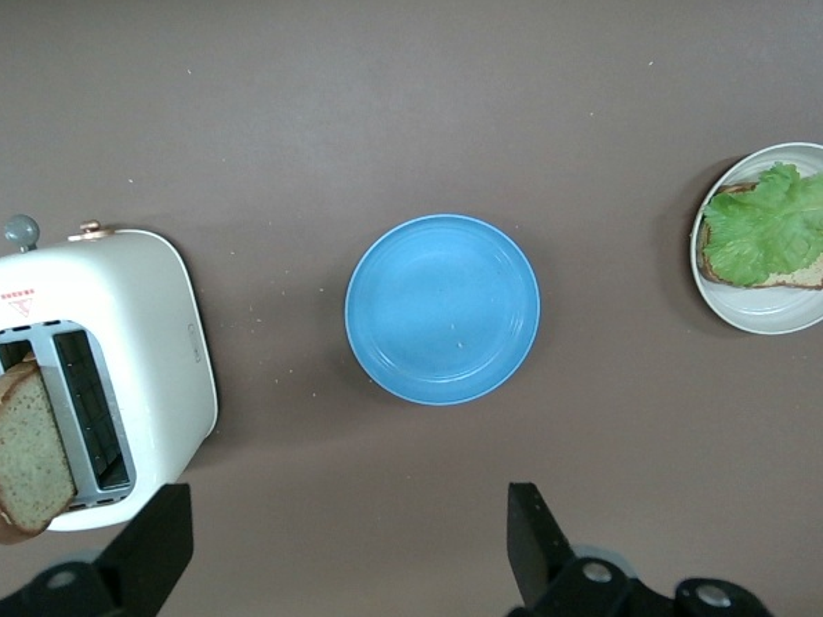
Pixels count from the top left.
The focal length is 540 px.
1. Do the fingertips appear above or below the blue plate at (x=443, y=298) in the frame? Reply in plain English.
The fingertips appear below the blue plate at (x=443, y=298) in the frame.
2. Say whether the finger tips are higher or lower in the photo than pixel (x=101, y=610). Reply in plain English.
The finger tips are higher in the photo.
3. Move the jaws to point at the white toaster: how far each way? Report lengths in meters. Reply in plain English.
Correction is 0.198 m to the left and 0.034 m up.
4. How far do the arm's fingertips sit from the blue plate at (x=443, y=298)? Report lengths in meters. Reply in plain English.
Close to 0.401 m.
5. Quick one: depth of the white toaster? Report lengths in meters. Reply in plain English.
0.388 m or so.
